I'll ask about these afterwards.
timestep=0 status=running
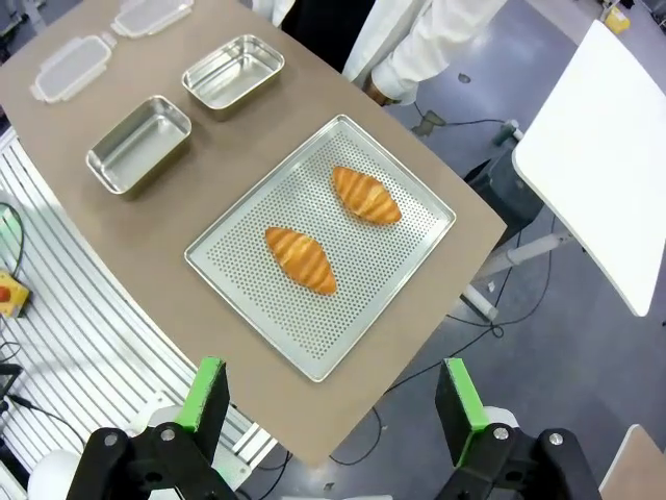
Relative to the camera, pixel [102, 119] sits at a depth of 627 mm.
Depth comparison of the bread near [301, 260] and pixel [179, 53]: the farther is pixel [179, 53].
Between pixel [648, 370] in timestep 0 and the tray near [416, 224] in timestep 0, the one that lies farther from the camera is pixel [648, 370] in timestep 0.
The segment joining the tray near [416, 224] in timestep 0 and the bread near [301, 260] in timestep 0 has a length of 238 mm.
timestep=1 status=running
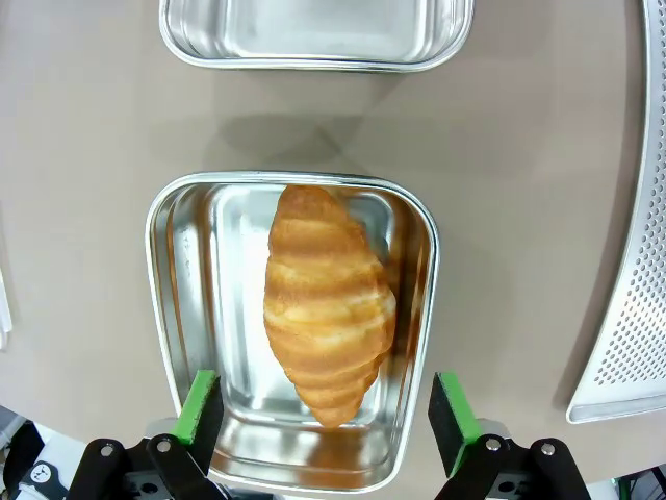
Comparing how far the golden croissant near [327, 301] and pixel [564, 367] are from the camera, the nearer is the golden croissant near [327, 301].
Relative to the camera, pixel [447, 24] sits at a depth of 157 mm.
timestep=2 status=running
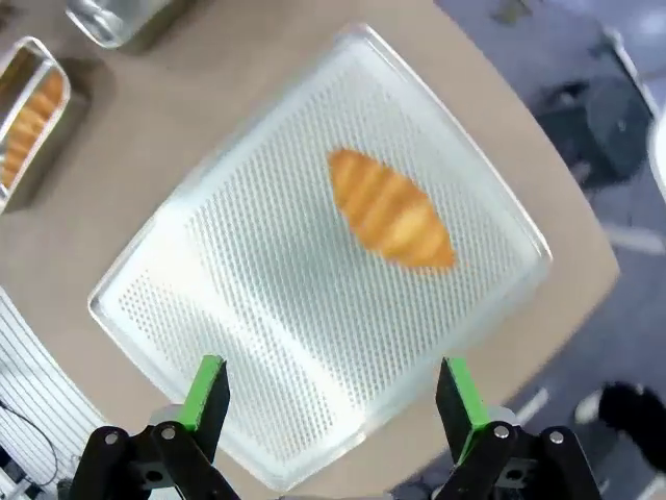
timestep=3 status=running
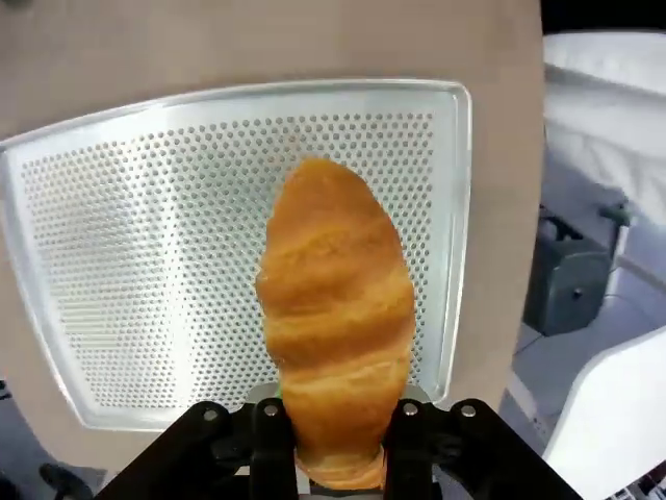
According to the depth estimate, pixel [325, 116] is 265 mm from the camera.
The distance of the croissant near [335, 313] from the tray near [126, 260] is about 253 mm.
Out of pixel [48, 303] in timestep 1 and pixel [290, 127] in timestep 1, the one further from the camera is pixel [48, 303] in timestep 1.
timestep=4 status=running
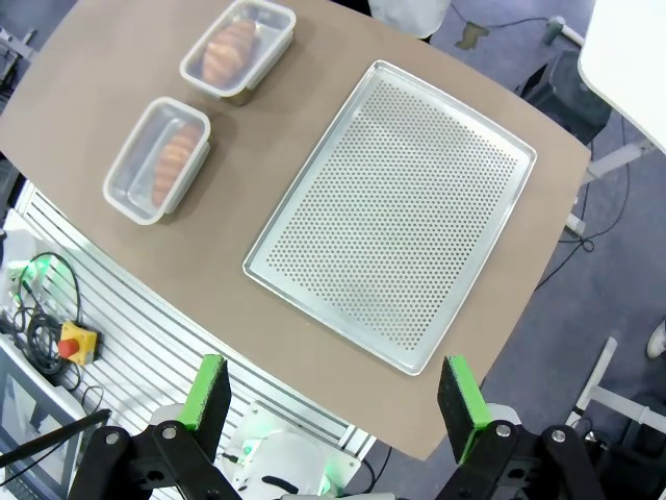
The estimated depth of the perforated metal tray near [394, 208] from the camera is 553 mm.
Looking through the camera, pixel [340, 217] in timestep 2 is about 352 mm away.
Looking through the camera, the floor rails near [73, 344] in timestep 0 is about 646 mm away.
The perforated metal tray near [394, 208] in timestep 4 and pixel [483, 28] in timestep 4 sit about 1454 mm from each other.
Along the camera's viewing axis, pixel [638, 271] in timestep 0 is 794 mm out.
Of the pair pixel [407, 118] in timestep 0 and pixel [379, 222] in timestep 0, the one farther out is pixel [407, 118] in timestep 0.
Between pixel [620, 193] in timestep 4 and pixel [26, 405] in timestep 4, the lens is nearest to pixel [26, 405] in timestep 4.
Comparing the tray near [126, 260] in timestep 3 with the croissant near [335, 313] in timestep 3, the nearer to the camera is the croissant.
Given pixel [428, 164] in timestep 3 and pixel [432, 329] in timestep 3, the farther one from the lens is pixel [432, 329] in timestep 3.
